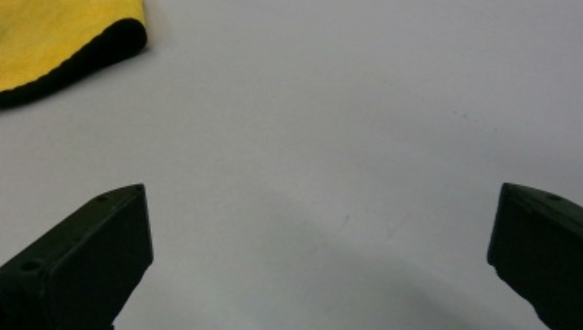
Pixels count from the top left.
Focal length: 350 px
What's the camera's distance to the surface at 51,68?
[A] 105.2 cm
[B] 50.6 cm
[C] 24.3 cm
C
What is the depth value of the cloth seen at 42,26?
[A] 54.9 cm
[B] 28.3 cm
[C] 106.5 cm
B
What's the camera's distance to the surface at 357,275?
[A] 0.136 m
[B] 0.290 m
A
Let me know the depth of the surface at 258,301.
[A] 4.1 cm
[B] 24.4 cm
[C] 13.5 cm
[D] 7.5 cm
C
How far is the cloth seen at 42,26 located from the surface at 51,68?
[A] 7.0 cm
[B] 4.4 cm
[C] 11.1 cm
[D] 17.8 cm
A
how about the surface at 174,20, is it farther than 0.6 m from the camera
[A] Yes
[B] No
B
